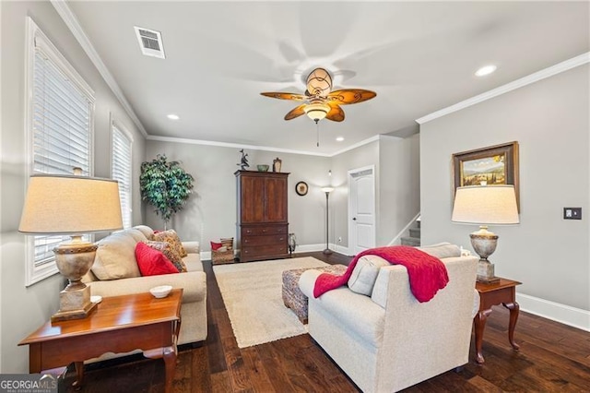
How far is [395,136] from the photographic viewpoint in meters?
5.31

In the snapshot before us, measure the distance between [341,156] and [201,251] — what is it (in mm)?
4117

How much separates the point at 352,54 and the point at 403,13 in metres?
0.56

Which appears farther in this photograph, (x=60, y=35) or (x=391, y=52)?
(x=391, y=52)

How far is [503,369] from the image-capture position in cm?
188

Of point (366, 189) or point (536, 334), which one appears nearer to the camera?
point (536, 334)

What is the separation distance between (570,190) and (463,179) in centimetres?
106

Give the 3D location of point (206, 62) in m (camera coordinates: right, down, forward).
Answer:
(-0.89, -1.36, 2.53)

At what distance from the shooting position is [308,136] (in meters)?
5.16

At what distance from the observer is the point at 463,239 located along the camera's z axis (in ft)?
11.7

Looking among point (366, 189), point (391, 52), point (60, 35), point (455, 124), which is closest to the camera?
point (60, 35)

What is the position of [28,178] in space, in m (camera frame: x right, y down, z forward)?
(-1.60, -0.11, 1.50)

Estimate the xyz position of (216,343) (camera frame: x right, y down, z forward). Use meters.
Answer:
(-0.71, 1.33, 2.26)

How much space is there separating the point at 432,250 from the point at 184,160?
199 inches

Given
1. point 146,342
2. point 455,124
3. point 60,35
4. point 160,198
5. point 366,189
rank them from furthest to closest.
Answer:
point 366,189
point 160,198
point 455,124
point 60,35
point 146,342

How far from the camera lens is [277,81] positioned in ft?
9.50

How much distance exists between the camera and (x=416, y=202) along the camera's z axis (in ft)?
18.2

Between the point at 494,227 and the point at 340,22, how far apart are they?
3.09 meters

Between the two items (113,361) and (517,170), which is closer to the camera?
(113,361)

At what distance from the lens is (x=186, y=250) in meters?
3.80

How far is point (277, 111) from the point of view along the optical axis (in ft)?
12.5

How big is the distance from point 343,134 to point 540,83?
2869 millimetres

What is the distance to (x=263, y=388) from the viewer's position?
5.59 feet
